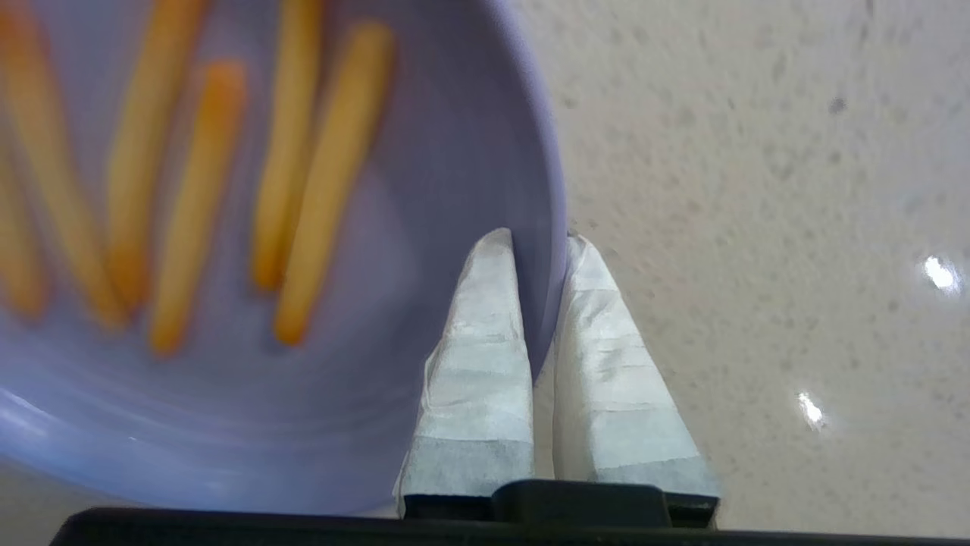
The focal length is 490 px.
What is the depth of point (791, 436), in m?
0.18
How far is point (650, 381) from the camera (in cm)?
8.6
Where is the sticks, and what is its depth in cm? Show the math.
Pixel: (326, 175)
Endpoints: (307, 176), (352, 189)
Size in pixels = √((352 − 307)² + (189 − 176)²) = 47 px
Physical size ≈ 1.3 cm
Distance from the camera = focal length × physical size ÷ size in pixels = 490 × 1.3 ÷ 47 = 13.6 cm
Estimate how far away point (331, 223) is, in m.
0.14
